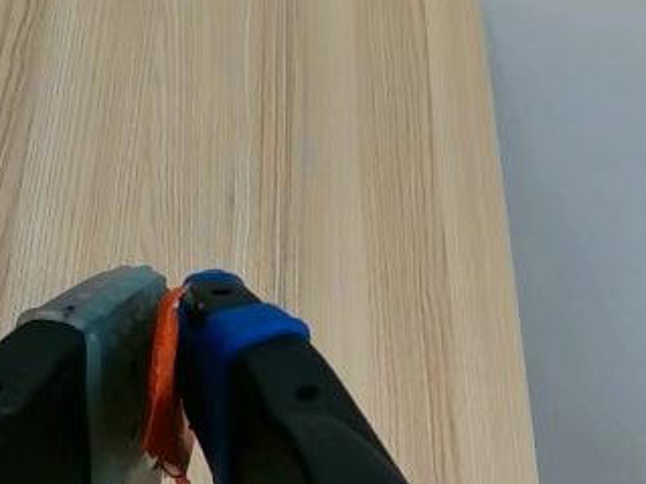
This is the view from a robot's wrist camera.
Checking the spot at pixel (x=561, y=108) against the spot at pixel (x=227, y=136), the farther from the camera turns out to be the spot at pixel (x=561, y=108).
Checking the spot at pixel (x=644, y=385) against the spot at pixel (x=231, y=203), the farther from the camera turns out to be the spot at pixel (x=644, y=385).
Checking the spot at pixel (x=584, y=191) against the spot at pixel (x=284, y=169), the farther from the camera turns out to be the spot at pixel (x=584, y=191).
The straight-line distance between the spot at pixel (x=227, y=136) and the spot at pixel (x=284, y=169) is 5 centimetres.
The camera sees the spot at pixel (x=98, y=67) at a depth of 52 centimetres.
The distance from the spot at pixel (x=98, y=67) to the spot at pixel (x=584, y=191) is 56 centimetres.
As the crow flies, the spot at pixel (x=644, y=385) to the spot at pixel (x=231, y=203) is 67 centimetres.
